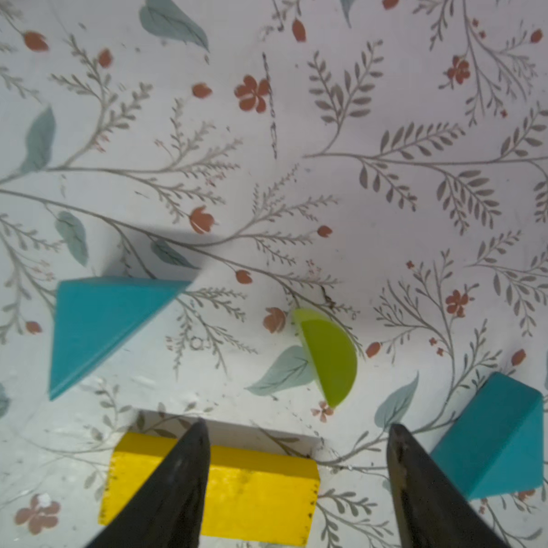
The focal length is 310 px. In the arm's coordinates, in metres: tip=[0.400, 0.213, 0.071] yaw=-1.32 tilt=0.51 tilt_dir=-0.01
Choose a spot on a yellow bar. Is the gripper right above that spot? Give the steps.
Yellow bar: at (257, 494)
Spot straight below the gripper: (283, 382)
Error right in the image ≈ -0.012 m
Error up in the image ≈ -0.041 m
Image right, in the arm's axes = (cos(yaw), sin(yaw)) = (cos(-1.32), sin(-1.32)) = (0.248, -0.969)
Image up, in the arm's axes = (-sin(yaw), cos(yaw)) = (0.969, 0.248)
Move = error right × image right + error up × image up = -0.012 × (0.248, -0.969) + (-0.041) × (0.969, 0.248) = (-0.043, 0.001) m
Goal = tip + move = (0.400, 0.213) + (-0.043, 0.001) = (0.357, 0.214) m
Distance to move = √((-0.043)² + 0.001²) = 0.043 m
Lined up (within 0.02 m)? 0.043 ≥ 0.02, so no
